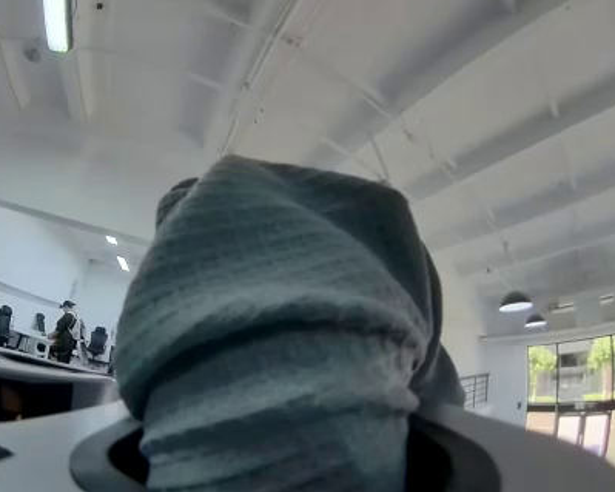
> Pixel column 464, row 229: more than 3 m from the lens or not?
yes
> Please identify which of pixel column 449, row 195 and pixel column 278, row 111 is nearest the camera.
pixel column 278, row 111
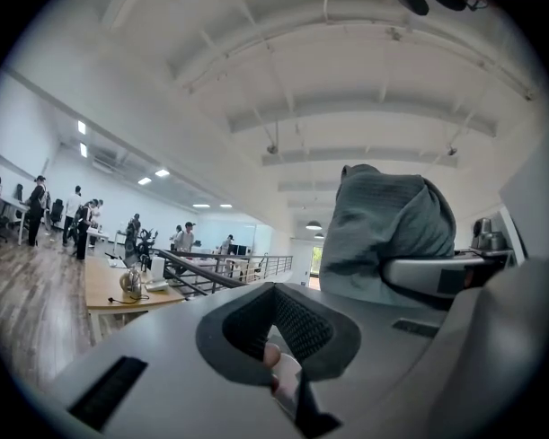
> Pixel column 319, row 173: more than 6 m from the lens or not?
no
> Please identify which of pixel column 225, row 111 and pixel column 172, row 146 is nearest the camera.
pixel column 172, row 146
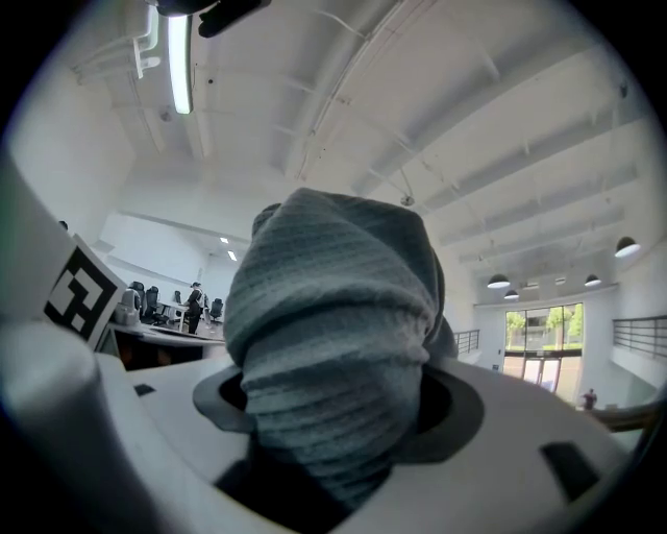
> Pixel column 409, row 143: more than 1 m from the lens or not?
yes
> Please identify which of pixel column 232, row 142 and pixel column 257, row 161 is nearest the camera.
pixel column 232, row 142
